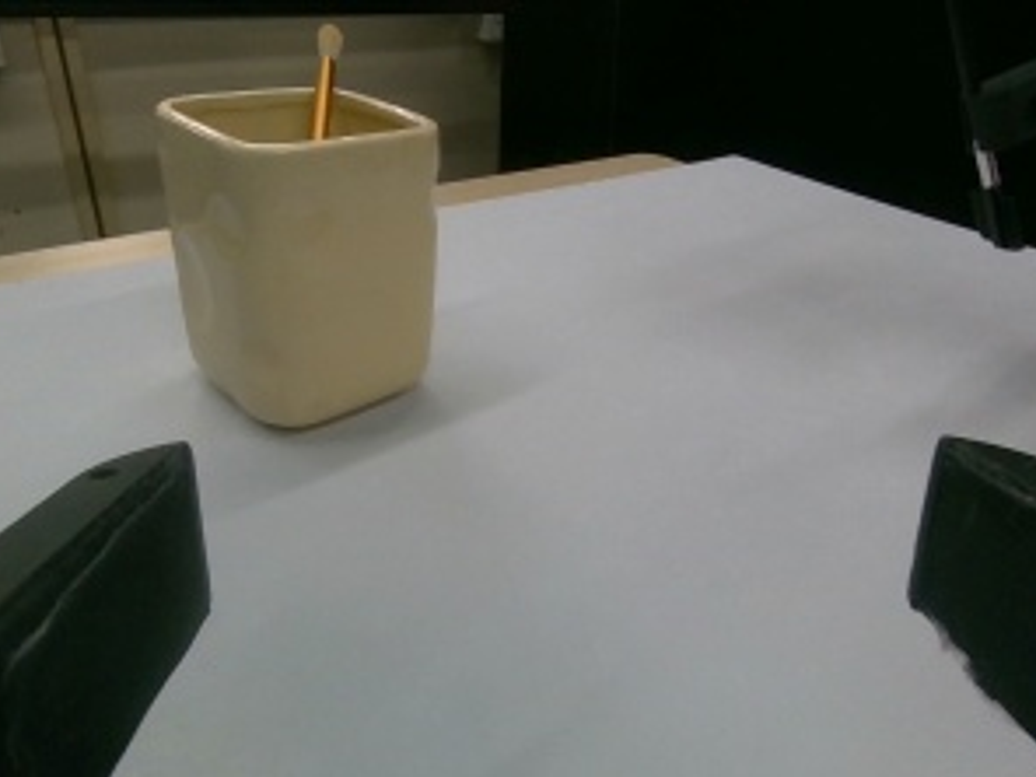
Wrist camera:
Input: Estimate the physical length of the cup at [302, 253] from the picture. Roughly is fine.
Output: Estimated 14 cm.
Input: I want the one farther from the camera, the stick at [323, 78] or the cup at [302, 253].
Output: The stick is further away.
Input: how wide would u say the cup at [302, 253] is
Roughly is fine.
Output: I'd estimate 10 cm.
